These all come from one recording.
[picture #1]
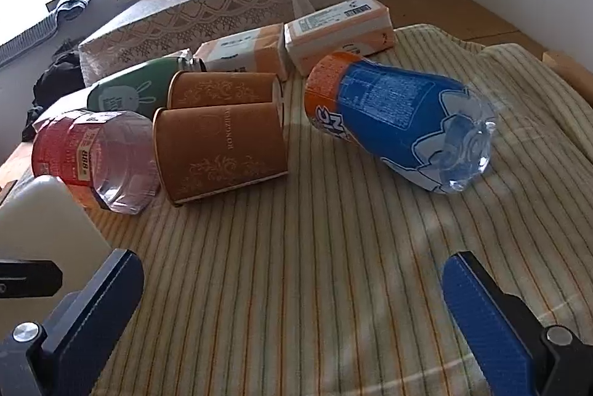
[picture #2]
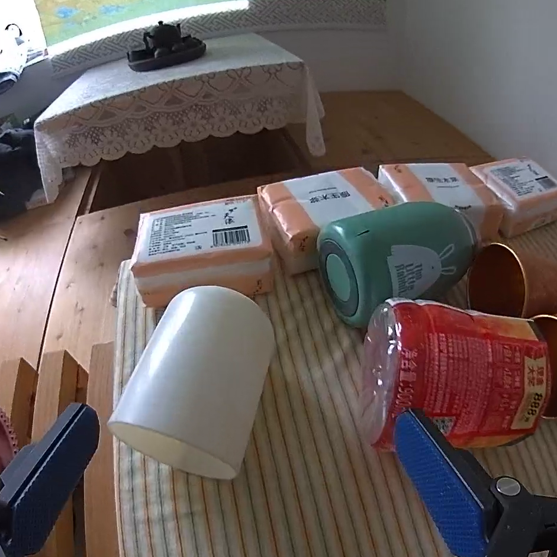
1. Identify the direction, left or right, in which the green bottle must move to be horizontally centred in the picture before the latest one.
Right
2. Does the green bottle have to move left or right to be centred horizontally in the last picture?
Left
